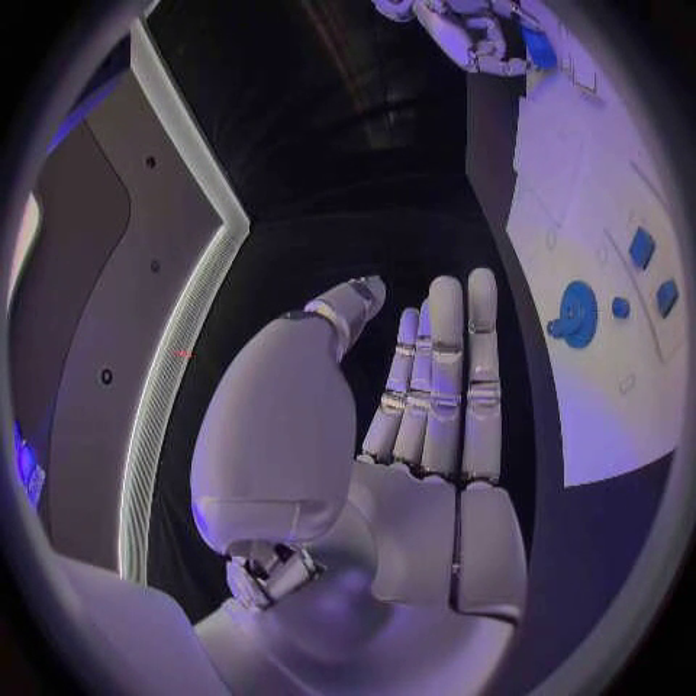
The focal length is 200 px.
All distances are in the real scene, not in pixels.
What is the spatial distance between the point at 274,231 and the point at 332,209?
0.545 m

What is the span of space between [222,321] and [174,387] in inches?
22.00

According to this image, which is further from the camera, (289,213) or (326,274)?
(289,213)

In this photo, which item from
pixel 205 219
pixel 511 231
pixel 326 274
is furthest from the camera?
pixel 205 219

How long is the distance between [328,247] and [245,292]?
0.629 metres

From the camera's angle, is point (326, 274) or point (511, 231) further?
point (326, 274)

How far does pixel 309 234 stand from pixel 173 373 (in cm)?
126.0

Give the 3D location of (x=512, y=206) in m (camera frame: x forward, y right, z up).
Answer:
(0.255, 0.299, 0.211)

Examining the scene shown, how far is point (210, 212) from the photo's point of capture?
1.377 metres

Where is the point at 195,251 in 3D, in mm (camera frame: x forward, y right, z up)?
(1283, -1310, 657)

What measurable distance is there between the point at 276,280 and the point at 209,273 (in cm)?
77.4

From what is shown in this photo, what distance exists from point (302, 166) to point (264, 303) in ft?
2.639

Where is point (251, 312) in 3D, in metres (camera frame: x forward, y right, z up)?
(1.100, -0.598, 0.177)

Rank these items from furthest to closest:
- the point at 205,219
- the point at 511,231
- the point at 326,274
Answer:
the point at 205,219 > the point at 326,274 > the point at 511,231

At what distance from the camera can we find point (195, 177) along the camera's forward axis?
3.989ft

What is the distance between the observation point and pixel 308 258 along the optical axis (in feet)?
3.523

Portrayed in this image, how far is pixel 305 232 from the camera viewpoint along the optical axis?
3.896ft

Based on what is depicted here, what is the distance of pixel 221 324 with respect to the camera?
119.5 centimetres

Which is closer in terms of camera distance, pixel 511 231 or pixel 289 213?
pixel 511 231

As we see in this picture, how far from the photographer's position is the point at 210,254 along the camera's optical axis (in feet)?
4.470

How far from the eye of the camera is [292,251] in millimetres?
1165

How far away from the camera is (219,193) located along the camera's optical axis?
1.421 meters

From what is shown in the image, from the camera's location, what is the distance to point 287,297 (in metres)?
1.018
